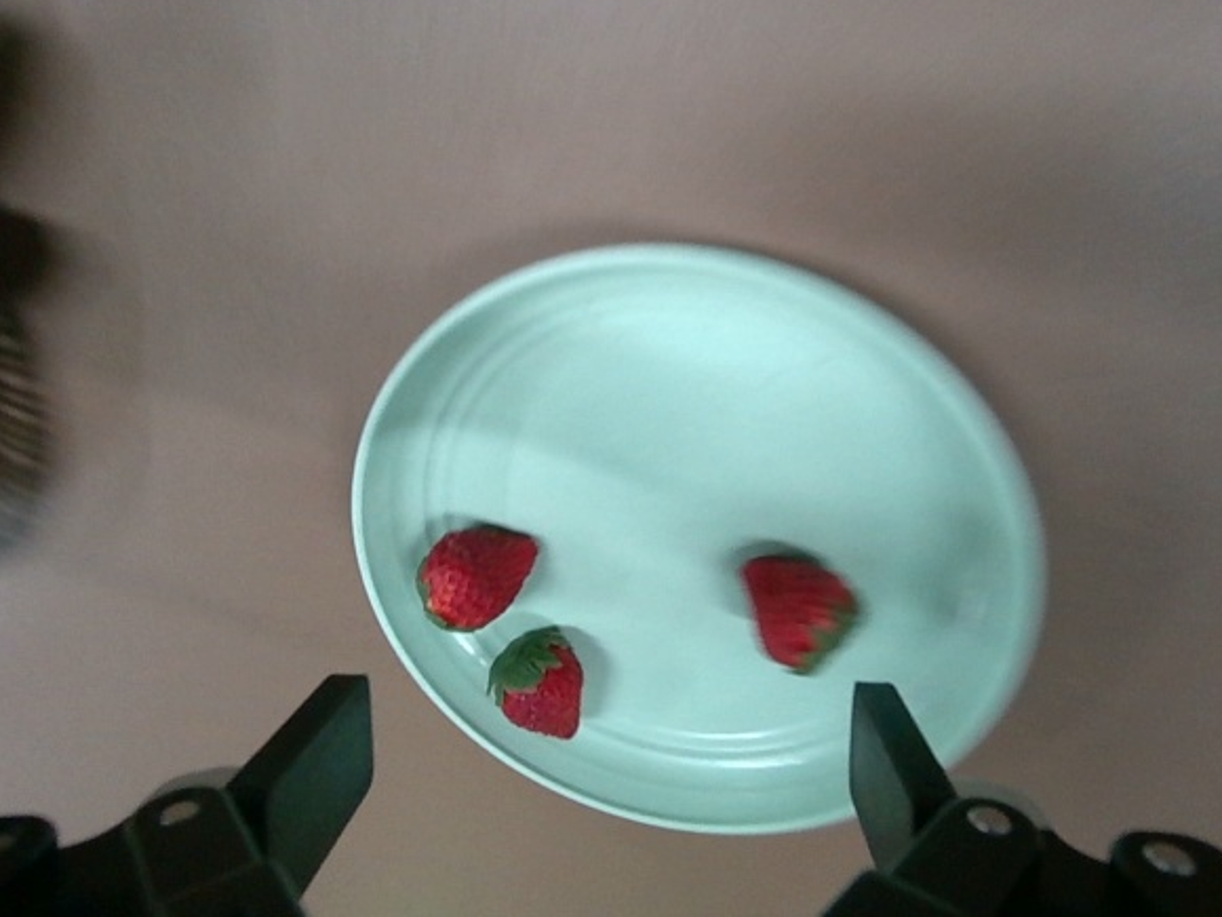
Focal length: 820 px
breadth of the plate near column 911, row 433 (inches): 7.9
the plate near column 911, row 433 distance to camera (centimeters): 22.4
